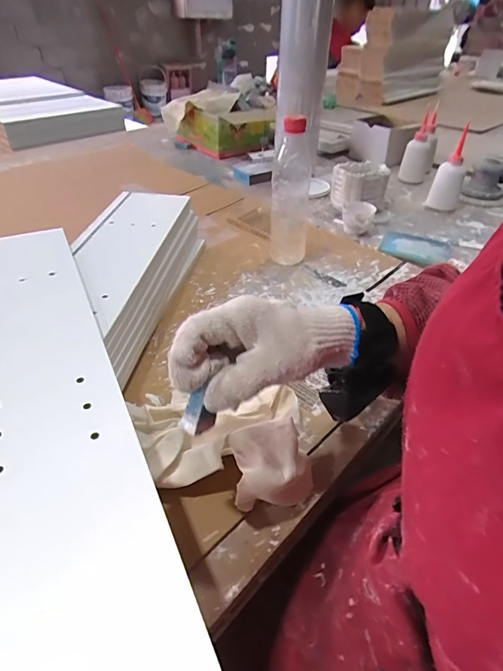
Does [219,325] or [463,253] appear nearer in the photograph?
[219,325]

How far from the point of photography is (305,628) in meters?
0.374

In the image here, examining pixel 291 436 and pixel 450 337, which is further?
pixel 291 436

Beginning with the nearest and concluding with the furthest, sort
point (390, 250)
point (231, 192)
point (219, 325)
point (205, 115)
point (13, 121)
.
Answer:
point (219, 325), point (390, 250), point (231, 192), point (205, 115), point (13, 121)

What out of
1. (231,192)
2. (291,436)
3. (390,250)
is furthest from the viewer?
(231,192)

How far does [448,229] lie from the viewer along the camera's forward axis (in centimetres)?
84.5

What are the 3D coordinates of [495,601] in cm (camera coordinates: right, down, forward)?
(7.5, 8.2, 12.5)

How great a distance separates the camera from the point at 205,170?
113.9 cm

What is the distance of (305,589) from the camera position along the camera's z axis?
1.303 ft

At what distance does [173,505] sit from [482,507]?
288mm

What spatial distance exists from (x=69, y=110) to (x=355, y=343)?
2.019 meters

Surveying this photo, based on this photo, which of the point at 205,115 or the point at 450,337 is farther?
the point at 205,115

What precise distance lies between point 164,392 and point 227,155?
3.028ft

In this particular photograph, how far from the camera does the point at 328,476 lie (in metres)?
0.397

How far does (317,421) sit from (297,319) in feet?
0.609

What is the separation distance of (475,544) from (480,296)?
0.094 meters

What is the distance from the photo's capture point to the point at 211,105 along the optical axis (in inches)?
45.11

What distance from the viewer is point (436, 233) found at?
0.816 meters

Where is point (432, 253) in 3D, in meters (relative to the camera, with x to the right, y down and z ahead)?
(0.321, -0.145, 0.728)

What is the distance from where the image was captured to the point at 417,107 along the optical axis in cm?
195.9

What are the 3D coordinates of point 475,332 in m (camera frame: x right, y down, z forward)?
(0.086, -0.001, 0.158)

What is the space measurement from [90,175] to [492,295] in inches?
40.82

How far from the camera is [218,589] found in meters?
0.320
